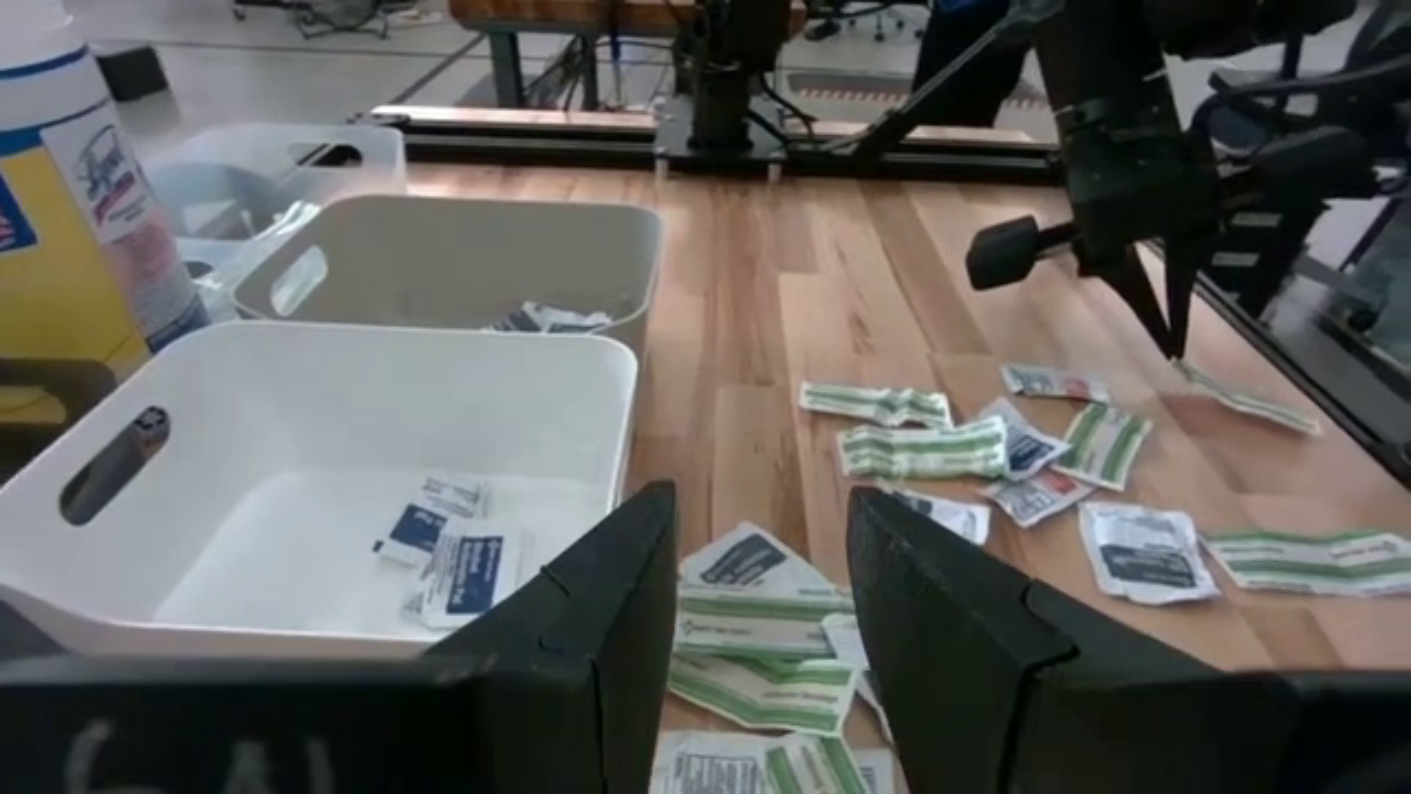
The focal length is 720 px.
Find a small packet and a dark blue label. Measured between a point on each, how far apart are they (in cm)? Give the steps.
Small packet: at (1138, 539), depth ≈ 32.5 cm
Dark blue label: at (477, 550), depth ≈ 29.9 cm
Gap in the image plane ≈ 29.4 cm
Depth gap = 32.5 - 29.9 = 2.6 cm
Straight-line distance = √(gap in the image plane² + depth gap²) = √(29.4² + 2.6²) = 29.5 cm
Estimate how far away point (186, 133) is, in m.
3.11
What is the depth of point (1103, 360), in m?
0.45
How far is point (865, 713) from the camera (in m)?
0.26
